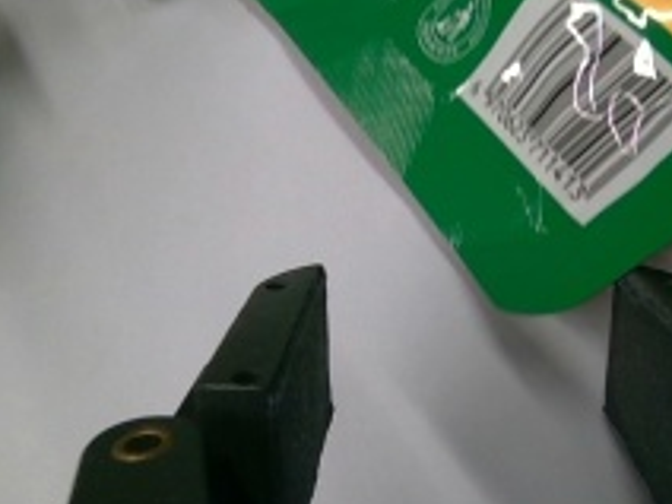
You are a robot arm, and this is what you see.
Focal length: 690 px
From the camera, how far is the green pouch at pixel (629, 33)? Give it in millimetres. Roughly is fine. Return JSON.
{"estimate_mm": 111}
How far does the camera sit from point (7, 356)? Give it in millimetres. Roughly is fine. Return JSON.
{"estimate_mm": 204}
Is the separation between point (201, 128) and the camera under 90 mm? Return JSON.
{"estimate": false}
